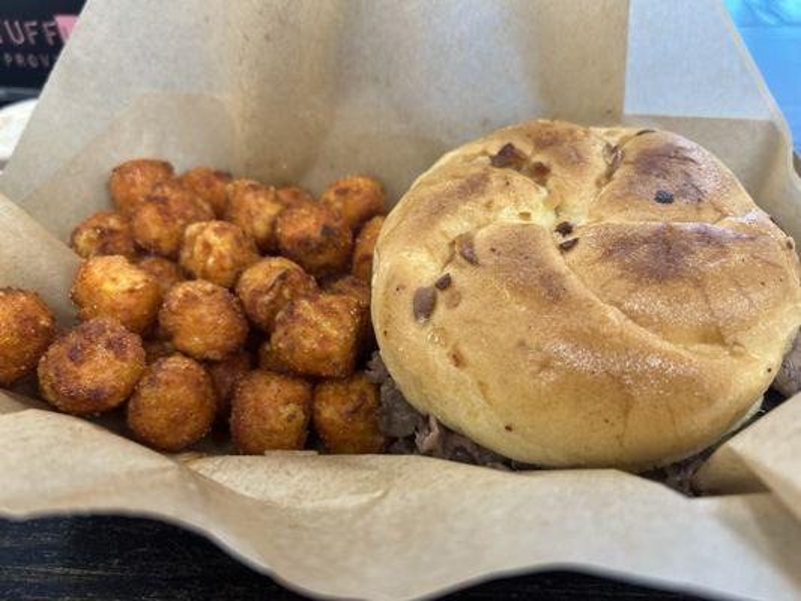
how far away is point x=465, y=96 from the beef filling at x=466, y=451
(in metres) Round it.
About 0.14 m apart.
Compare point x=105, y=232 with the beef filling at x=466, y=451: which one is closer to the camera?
I'd say the beef filling at x=466, y=451.
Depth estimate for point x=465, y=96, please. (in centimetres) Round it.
About 39 cm.
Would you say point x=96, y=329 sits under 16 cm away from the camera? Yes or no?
no
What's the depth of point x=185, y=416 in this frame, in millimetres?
Depth: 323 mm.
